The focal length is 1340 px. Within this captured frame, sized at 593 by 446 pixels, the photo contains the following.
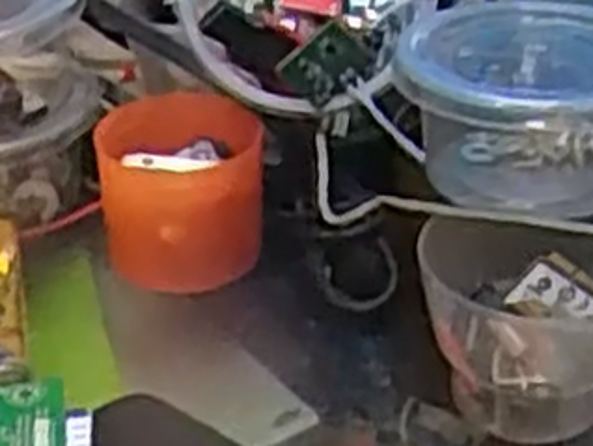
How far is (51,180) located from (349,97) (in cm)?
12.2

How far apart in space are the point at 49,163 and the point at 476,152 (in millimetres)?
152

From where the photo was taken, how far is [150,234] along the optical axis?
0.421 metres

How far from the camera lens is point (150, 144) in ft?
1.440

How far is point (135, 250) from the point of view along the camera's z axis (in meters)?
0.429

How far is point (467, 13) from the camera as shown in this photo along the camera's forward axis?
40.4 centimetres

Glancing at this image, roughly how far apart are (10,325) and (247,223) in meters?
0.084

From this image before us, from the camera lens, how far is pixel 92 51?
534mm

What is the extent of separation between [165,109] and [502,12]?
11.5 cm

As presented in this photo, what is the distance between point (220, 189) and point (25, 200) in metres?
0.085

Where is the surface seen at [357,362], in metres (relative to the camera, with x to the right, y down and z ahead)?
(0.023, 0.052, 0.506)

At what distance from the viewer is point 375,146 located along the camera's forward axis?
458 mm

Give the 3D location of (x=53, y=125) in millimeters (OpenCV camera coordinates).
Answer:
(-79, -32, 442)

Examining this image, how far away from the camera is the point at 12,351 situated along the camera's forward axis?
0.386 m

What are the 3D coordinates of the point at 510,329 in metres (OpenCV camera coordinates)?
(0.055, 0.028, 0.348)

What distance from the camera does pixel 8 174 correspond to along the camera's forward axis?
458 millimetres

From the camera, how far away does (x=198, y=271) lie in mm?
430
